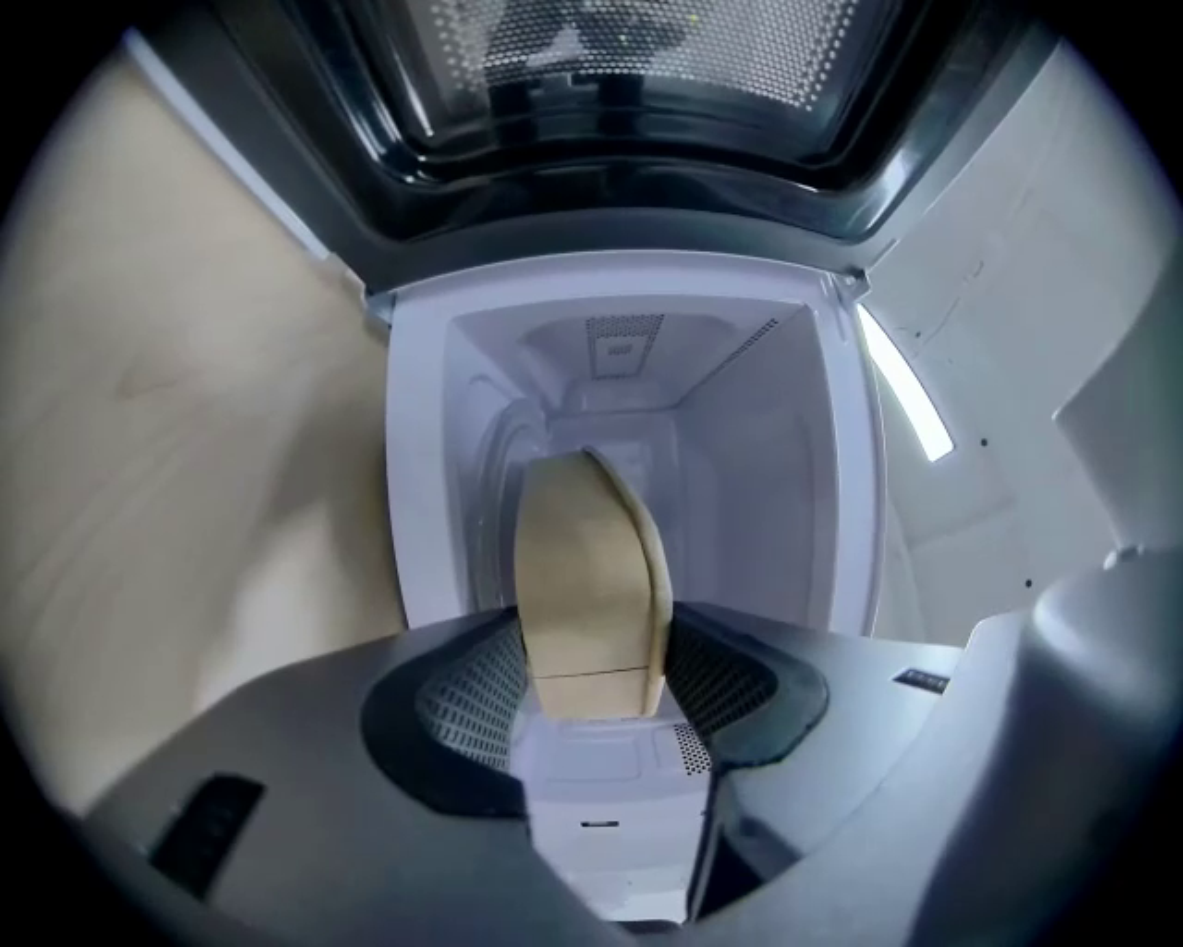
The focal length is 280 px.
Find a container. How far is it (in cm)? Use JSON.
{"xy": [588, 555], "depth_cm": 8.7}
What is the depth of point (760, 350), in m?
0.149
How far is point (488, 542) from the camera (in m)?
0.139
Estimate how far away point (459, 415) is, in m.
0.123
